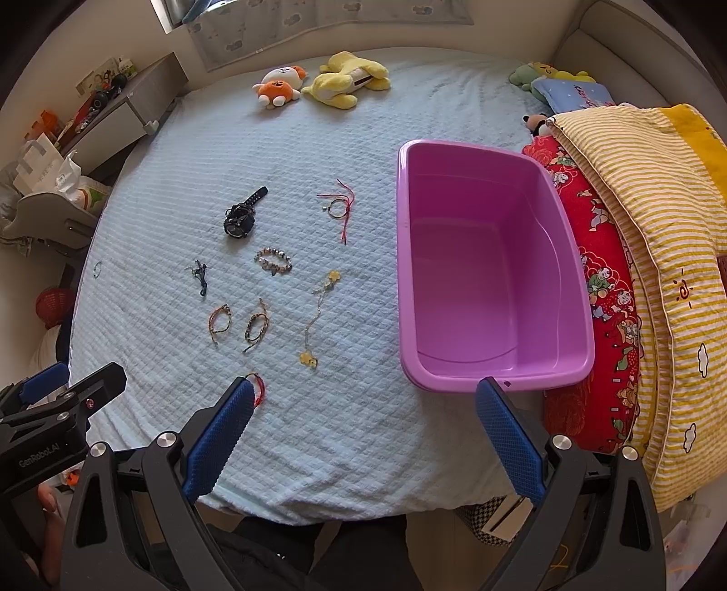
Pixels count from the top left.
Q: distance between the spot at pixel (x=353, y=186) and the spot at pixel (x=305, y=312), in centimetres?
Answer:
29.6 cm
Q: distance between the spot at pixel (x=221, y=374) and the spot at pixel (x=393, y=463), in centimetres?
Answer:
34.4 cm
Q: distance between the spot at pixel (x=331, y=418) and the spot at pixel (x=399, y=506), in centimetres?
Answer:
19.5 cm
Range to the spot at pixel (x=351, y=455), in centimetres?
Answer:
41.5 cm
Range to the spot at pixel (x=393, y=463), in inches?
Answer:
16.1 in
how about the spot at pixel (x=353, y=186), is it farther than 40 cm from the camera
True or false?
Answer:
true
